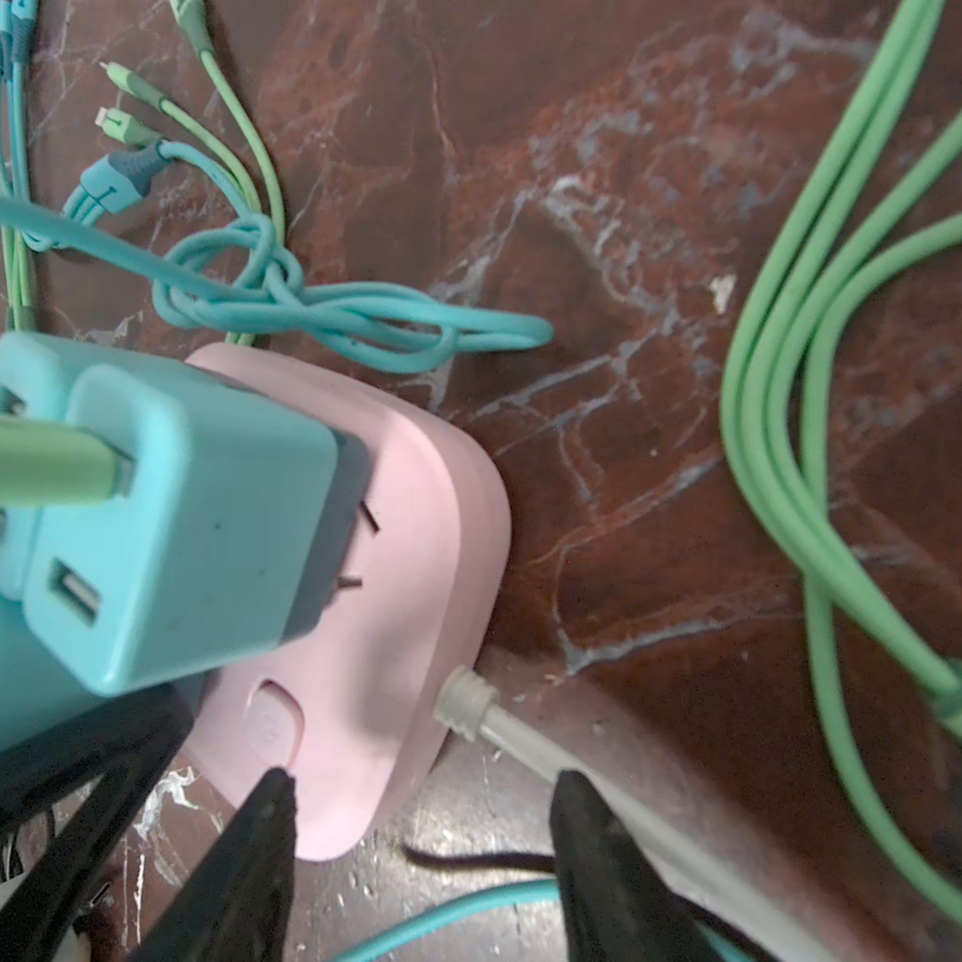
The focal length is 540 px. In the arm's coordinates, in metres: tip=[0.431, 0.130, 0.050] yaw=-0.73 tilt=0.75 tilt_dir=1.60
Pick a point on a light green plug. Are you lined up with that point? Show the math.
Light green plug: at (123, 128)
Going straight down, the gripper lands at: (464, 750)
Error right in the image ≈ -0.137 m
Error up in the image ≈ 0.177 m
Image right, in the arm's axes = (cos(yaw), sin(yaw)) = (cos(-0.73), sin(-0.73)) = (0.745, -0.667)
Image up, in the arm's axes = (-sin(yaw), cos(yaw)) = (0.667, 0.745)
Move = error right × image right + error up × image up = -0.137 × (0.745, -0.667) + 0.177 × (0.667, 0.745) = (0.016, 0.223) m
New position = tip + move = (0.431, 0.130) + (0.016, 0.223) = (0.447, 0.353) m
Distance to move = √(0.016² + 0.223²) = 0.224 m
Lined up (within 0.02 m)? 0.224 ≥ 0.02, so no
